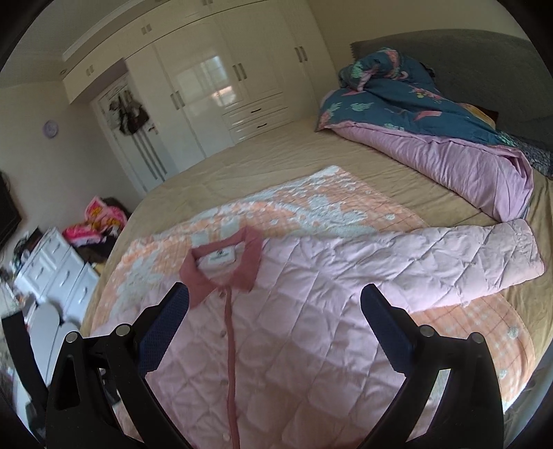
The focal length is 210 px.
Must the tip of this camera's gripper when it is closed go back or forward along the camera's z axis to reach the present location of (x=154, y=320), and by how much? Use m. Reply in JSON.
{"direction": "back", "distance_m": 0.056}

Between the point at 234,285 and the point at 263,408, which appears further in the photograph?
the point at 234,285

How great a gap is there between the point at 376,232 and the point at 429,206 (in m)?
0.175

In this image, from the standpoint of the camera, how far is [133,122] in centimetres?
227.4

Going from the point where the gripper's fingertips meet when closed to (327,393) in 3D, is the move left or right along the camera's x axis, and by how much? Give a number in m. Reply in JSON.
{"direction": "right", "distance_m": 0.069}

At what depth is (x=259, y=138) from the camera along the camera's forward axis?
154.0 centimetres

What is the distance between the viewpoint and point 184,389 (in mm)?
266

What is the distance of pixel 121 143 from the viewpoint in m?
2.458

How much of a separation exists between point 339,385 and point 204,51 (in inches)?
112.03

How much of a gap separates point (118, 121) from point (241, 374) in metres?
3.459

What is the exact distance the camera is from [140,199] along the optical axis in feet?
9.869

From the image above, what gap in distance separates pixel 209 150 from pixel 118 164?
1.658m

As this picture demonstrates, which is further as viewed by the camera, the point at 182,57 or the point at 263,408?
the point at 182,57

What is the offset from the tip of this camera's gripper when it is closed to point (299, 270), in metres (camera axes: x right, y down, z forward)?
(0.046, 0.048, 0.274)

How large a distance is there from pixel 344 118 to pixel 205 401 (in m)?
1.104

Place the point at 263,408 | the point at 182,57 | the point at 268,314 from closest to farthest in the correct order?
the point at 263,408 → the point at 268,314 → the point at 182,57

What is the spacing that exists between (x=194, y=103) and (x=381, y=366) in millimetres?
2709

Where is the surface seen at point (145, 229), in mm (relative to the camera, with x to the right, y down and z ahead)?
(-651, 15, 926)

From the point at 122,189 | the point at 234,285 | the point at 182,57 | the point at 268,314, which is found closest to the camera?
the point at 268,314

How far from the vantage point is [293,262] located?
427 mm

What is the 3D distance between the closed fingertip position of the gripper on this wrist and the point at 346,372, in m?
0.209

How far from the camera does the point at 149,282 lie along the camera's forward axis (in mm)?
583

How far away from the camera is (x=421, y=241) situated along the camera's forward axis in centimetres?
33.0

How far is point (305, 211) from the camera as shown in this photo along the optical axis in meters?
0.581

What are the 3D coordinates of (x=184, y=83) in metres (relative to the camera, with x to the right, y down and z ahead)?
(-1.059, -1.670, 1.893)

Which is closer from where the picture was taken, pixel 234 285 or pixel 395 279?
pixel 395 279

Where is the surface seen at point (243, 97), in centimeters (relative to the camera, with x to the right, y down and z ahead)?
(-38.1, -153.7, 216.8)
